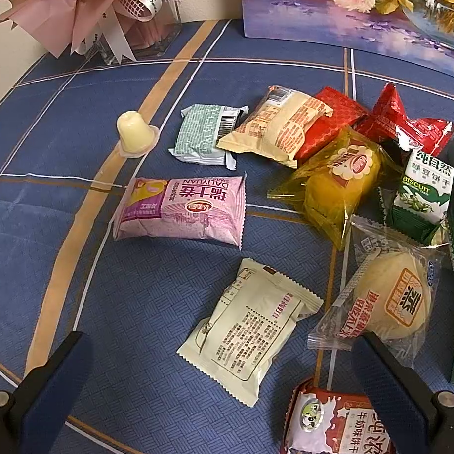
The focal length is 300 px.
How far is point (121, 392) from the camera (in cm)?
19.8
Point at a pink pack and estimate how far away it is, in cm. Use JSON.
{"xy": [182, 208], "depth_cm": 21.5}
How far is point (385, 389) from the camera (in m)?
0.07
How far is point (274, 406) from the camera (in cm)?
18.1
